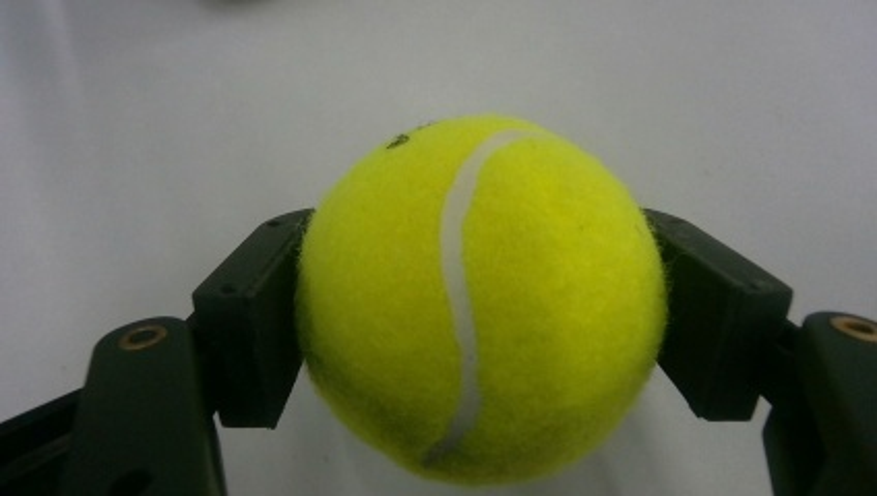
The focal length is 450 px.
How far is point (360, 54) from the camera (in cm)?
14.3
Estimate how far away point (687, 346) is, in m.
0.082
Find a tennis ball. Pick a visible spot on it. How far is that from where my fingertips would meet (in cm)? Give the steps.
Where the fingertips would meet: at (473, 273), depth: about 11.2 cm
Tennis ball: at (482, 304), depth: about 6.4 cm
Forward = object depth - fingertip depth = 6.4 - 11.2 = -4.8 cm
Right of the fingertips: about -0.2 cm
Down from the fingertips: about 0.2 cm
Distance = sqrt(forward^2 + right^2 + down^2) = sqrt((-4.8)^2 + (-0.2)^2 + 0.2^2) = 4.8 cm
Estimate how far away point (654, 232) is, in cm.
9.2
